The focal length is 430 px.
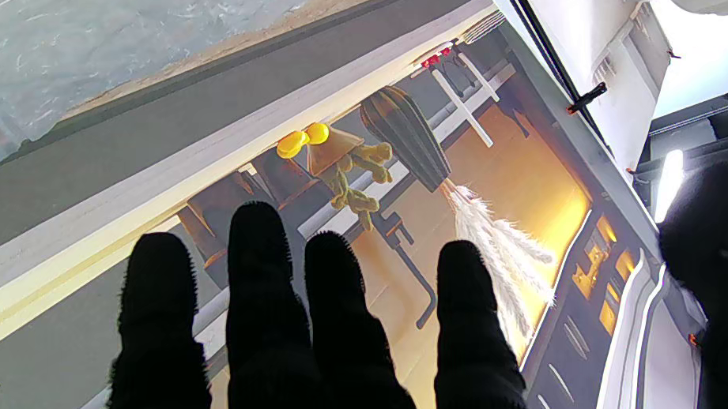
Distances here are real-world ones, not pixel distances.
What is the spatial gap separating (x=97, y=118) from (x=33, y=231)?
135 millimetres

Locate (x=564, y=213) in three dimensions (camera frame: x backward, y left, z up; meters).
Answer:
(-0.953, -0.442, -0.020)

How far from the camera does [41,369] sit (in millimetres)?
367

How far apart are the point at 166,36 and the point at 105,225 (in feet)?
0.638

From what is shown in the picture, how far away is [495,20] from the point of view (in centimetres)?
105.7

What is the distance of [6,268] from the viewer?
14.64 inches

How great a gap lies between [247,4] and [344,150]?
9.53 inches

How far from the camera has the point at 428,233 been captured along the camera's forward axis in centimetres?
67.6

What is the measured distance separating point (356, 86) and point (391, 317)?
0.360m

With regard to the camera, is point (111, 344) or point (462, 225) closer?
point (111, 344)

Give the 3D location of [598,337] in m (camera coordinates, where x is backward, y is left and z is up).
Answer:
(-0.882, -0.479, -0.272)

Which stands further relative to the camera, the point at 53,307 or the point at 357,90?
the point at 357,90

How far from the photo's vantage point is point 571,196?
997 millimetres

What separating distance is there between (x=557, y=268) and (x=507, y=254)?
0.539 feet

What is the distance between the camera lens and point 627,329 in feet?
3.171

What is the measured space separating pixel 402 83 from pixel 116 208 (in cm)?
49.9

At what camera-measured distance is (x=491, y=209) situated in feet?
2.605

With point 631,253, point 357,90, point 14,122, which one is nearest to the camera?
point 14,122

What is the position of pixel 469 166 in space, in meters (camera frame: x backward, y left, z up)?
(-0.797, -0.195, 0.069)

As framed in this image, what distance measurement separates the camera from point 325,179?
596 mm

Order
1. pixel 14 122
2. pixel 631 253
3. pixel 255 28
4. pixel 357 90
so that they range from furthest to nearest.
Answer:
pixel 631 253, pixel 357 90, pixel 255 28, pixel 14 122

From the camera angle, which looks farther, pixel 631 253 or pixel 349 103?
pixel 631 253

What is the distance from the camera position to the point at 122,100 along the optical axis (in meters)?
0.473
